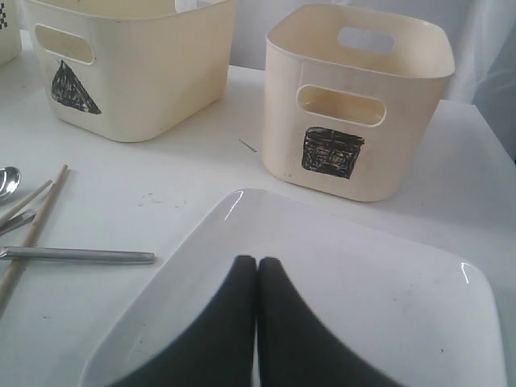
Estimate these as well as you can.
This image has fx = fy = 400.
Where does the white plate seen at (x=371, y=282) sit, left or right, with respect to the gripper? Right.
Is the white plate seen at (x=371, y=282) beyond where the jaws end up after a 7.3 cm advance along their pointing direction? Yes.
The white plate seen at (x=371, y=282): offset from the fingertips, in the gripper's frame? Right: 9.8 cm; down: 12.8 cm; forward: 18.0 cm.
